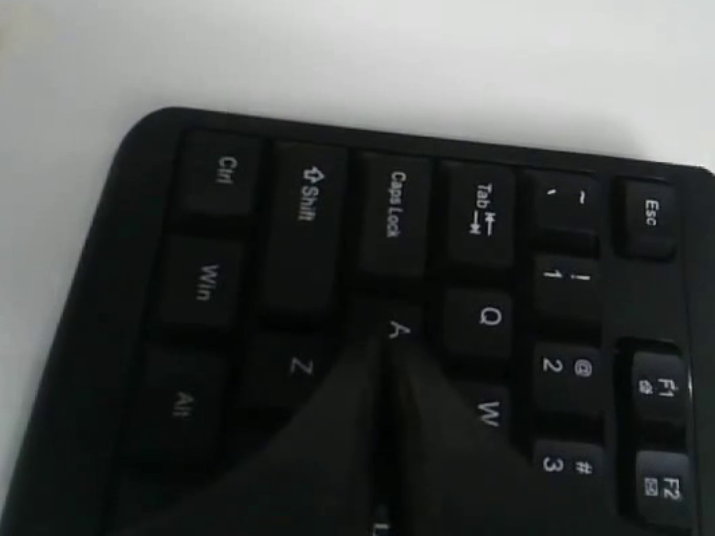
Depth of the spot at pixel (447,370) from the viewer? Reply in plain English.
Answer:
The camera is separated from the spot at pixel (447,370) by 135 mm.
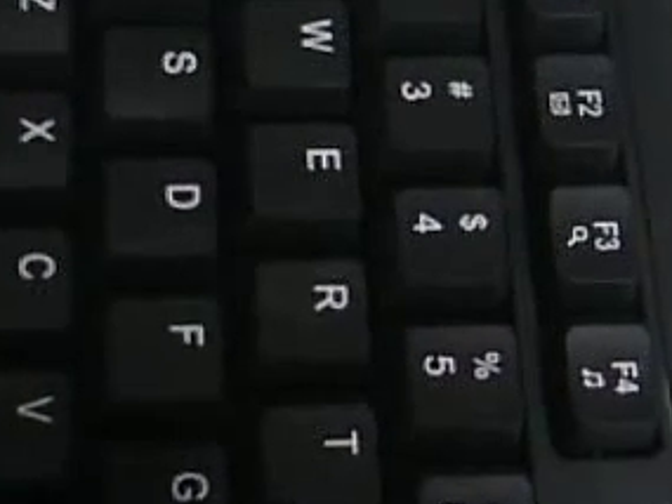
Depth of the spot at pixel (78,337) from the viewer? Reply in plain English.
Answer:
The camera is separated from the spot at pixel (78,337) by 144 mm.
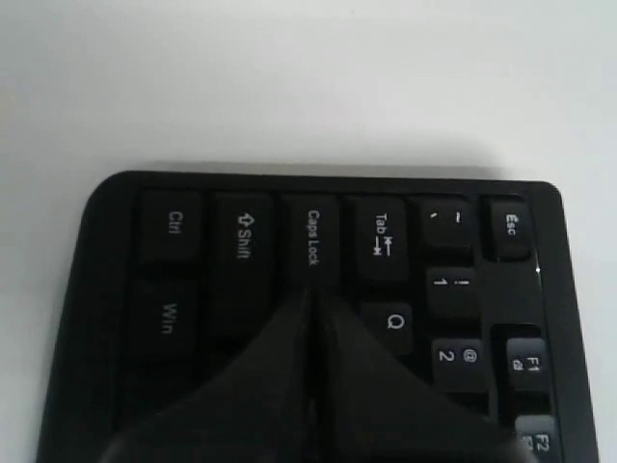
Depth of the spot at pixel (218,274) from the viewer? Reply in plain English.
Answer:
The camera is separated from the spot at pixel (218,274) by 125 mm.
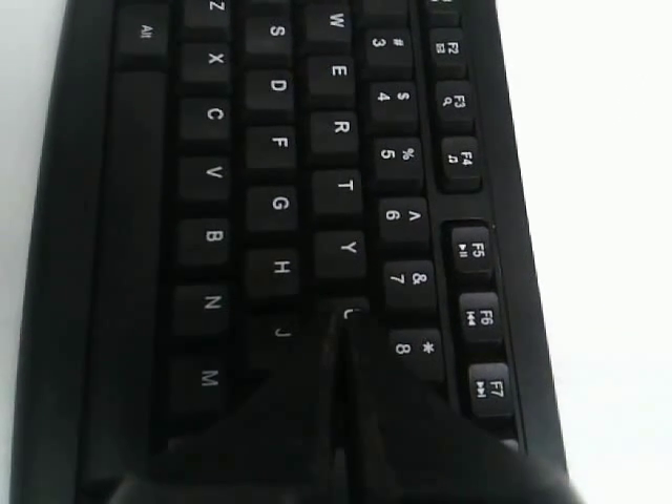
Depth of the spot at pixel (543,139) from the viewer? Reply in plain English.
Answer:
The camera is separated from the spot at pixel (543,139) by 185 mm.
